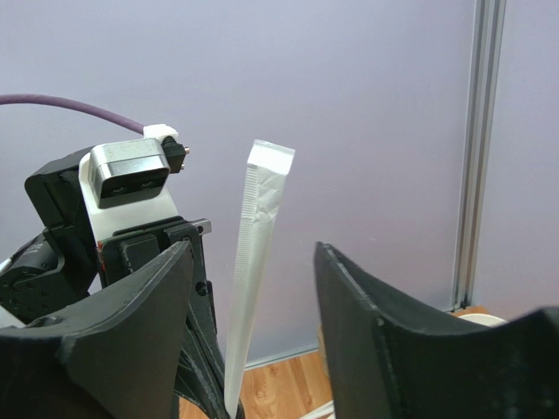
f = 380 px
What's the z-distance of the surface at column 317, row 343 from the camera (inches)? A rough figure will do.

35 inches

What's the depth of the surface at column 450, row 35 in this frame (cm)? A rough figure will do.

66 centimeters

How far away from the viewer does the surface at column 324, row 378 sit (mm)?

778 millimeters

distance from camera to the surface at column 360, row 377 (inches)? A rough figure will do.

3 inches

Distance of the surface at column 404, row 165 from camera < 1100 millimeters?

yes

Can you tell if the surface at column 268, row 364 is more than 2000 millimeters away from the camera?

no

